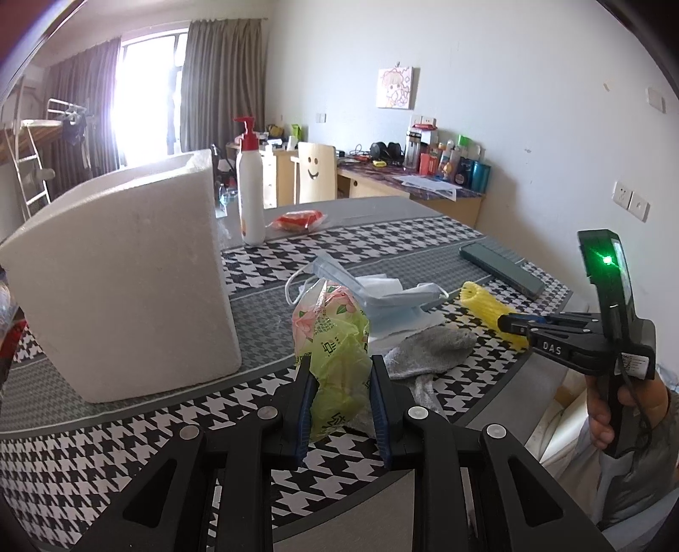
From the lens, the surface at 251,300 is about 28.3 cm away.
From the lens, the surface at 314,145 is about 110.7 cm away.
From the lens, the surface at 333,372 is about 10.3 cm away.
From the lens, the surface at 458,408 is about 18.9 cm away.
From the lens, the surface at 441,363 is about 21.2 cm away.
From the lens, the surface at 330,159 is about 104.8 cm away.
